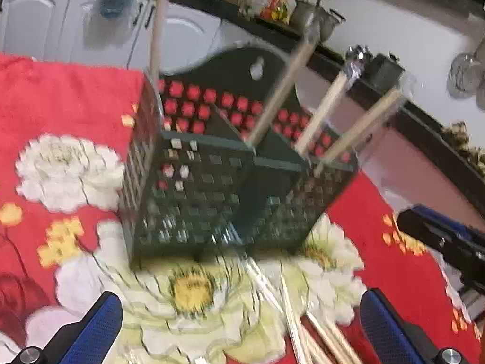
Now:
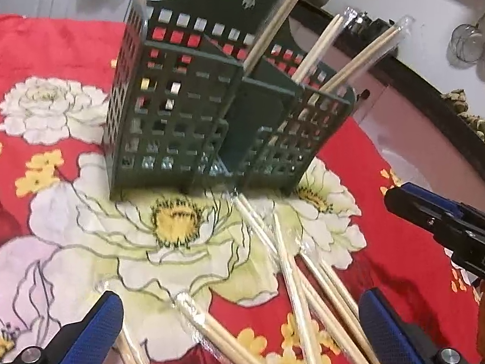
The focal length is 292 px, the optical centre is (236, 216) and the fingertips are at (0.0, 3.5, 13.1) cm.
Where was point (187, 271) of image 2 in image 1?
[204, 339]
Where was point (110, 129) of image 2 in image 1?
[126, 200]
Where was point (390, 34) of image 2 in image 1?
[392, 98]
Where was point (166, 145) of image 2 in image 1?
[182, 220]
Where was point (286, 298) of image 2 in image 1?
[293, 356]
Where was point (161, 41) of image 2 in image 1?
[174, 121]
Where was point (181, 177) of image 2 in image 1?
[195, 248]
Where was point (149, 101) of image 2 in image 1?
[165, 184]
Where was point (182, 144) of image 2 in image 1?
[196, 219]
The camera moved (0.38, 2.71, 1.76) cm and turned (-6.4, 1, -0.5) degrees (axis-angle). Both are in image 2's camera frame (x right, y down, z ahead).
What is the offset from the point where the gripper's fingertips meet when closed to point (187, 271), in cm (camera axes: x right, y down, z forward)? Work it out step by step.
Match in image 1: (204, 339)
Lens distortion: too large to triangulate
Depth ≈ 17.3 cm
Right of the camera ≈ -3.0 cm
Down from the camera ≈ 3.4 cm
From the fingertips = (right, down, depth) - fingertips = (-3.0, 3.4, 17.3) - (0.0, 3.5, 13.1) = (-3.0, -0.1, 4.2) cm
Is that point where the fingertips would close? no
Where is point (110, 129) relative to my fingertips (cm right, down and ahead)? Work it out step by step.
Match in image 1: (126, 200)
Lens distortion: too large to triangulate
Depth ≈ 19.4 cm
Right of the camera ≈ -9.3 cm
Down from the camera ≈ -6.4 cm
From the fingertips = (right, down, depth) - fingertips = (-9.3, -6.4, 19.4) - (0.0, 3.5, 13.1) = (-9.3, -9.9, 6.3) cm
Is that point where the fingertips would close? no
